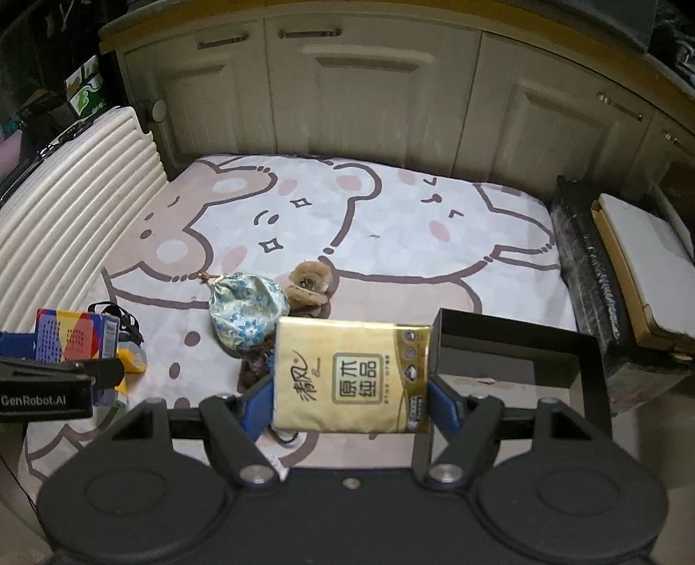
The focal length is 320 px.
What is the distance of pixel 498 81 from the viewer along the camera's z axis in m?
0.378

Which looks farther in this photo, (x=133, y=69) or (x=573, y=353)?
(x=133, y=69)

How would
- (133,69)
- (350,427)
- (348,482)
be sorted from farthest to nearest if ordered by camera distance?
(133,69) > (350,427) > (348,482)

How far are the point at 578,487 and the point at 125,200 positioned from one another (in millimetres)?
630

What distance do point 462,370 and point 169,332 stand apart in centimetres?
34.1

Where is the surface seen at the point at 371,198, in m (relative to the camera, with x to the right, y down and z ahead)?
(0.030, -0.162, 0.491)

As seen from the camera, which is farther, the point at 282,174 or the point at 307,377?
the point at 282,174

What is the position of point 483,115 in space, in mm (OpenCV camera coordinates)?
(214, -304, 432)

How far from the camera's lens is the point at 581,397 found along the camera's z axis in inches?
11.25

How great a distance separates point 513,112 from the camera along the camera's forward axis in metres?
0.411

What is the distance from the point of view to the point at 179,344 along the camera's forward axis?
0.335 meters

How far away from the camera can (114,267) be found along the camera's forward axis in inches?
15.84

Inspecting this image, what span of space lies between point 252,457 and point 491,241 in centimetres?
46.2

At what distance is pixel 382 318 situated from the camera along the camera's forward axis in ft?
1.201

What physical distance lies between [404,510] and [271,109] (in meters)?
0.603

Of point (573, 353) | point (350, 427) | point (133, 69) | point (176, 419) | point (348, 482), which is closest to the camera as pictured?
point (348, 482)

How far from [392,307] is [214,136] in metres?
0.505

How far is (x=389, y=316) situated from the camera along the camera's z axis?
0.369 m

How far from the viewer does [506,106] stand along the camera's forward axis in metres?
0.407

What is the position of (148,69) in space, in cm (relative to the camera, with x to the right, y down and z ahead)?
(-41.5, -47.1, 42.5)

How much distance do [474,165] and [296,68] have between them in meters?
0.351

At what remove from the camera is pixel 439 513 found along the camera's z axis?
45 millimetres
